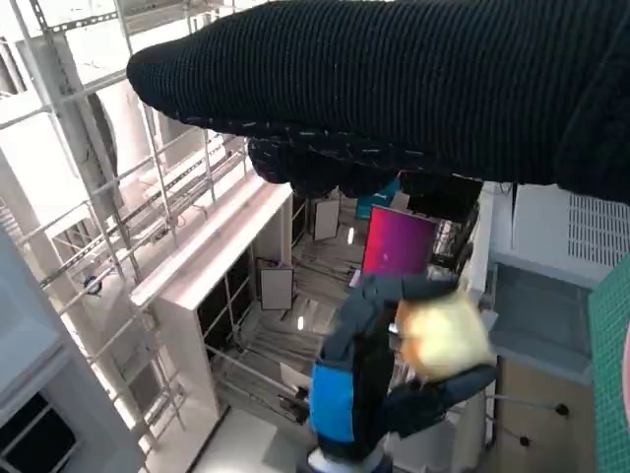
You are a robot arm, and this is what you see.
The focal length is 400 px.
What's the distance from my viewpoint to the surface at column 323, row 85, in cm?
10.7

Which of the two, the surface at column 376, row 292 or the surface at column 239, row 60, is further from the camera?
surface at column 376, row 292

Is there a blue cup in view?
No.

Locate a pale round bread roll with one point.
column 440, row 335

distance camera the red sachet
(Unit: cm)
No red sachet in this image.

